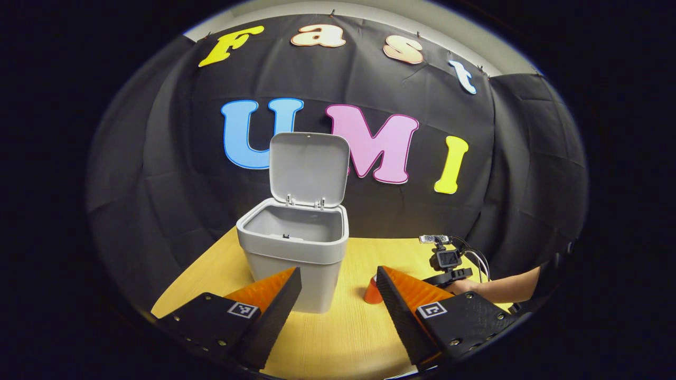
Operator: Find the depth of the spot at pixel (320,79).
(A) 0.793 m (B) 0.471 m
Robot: (B) 0.471 m
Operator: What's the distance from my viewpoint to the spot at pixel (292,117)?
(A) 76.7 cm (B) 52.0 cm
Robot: (B) 52.0 cm
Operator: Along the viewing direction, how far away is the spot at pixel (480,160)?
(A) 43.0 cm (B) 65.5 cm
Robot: (B) 65.5 cm
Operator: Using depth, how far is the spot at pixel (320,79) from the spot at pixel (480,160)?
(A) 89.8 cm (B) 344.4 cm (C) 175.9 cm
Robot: (A) 89.8 cm
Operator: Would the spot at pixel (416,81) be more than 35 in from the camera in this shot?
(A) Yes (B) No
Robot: (B) No
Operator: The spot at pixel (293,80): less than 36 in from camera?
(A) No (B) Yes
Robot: (B) Yes
